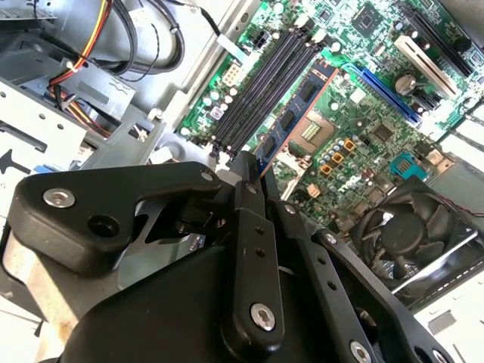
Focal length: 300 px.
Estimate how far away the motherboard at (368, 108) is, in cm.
30.6
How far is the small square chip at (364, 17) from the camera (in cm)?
27.6
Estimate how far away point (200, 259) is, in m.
0.079
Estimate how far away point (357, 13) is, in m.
0.270
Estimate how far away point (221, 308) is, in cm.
6.7
